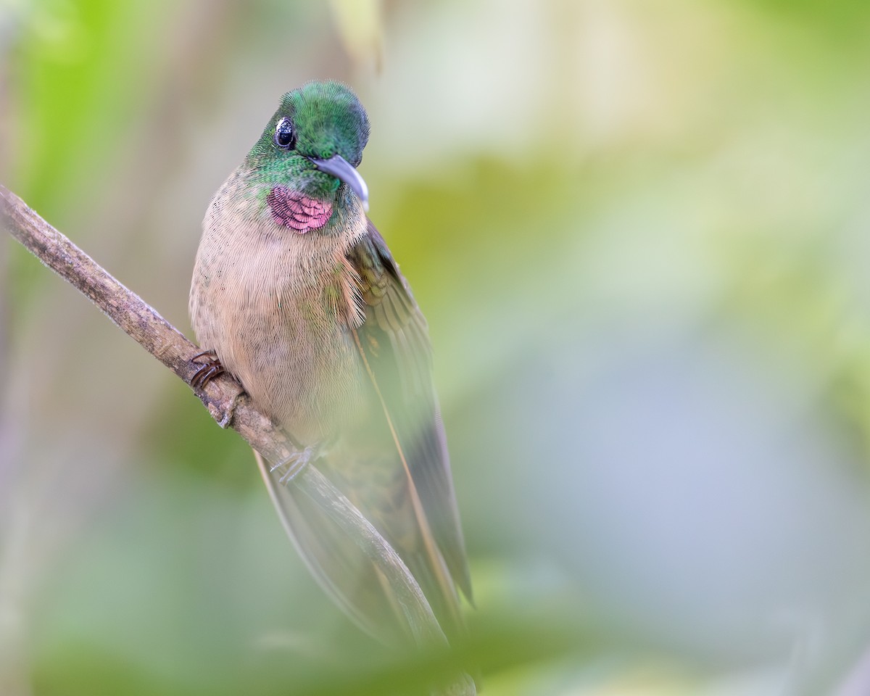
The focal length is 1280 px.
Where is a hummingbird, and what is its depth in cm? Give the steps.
Pixel: (333, 355)
Opposite edges: (281, 98), (407, 638)
Apparent size = sqrt((407 - 281)^2 + (638 - 98)^2) = 555 px
True size ≈ 9.6 cm
Depth = focal length * true size / apparent size = 1280 * 9.6 / 555 = 22.1 cm
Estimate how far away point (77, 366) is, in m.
0.226
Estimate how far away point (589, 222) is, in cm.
17.3
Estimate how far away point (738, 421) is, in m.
0.145
